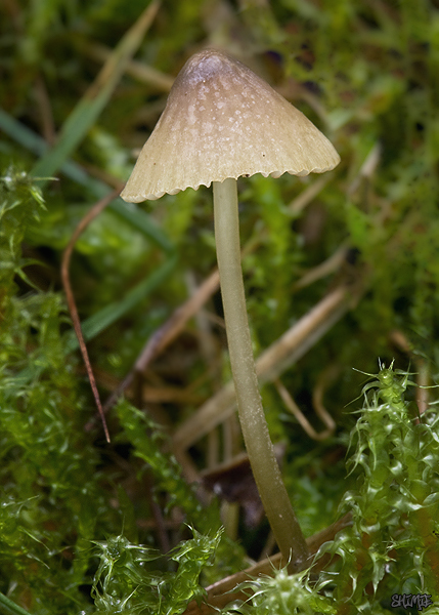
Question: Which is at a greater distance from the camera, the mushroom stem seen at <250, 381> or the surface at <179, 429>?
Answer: The surface at <179, 429>.

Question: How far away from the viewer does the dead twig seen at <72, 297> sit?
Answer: About 8.2 cm.

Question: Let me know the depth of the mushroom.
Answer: About 6.4 cm.

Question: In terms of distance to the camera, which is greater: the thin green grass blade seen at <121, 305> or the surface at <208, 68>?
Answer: The thin green grass blade seen at <121, 305>.

